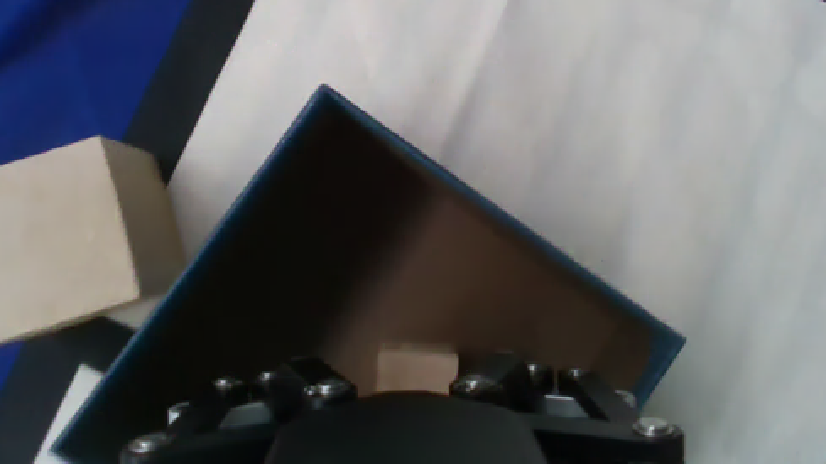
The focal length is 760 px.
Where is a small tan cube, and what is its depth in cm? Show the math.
Pixel: (65, 247)
Endpoints: (34, 157), (83, 320)
Size in pixels = sqrt((83 - 34)**2 + (320 - 157)**2) = 170 px
True size ~ 6.1 cm
Depth = focal length * true size / size in pixels = 760 * 6.1 / 170 = 27.3 cm
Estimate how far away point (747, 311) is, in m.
0.32
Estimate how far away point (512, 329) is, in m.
0.28
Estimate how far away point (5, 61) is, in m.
0.34
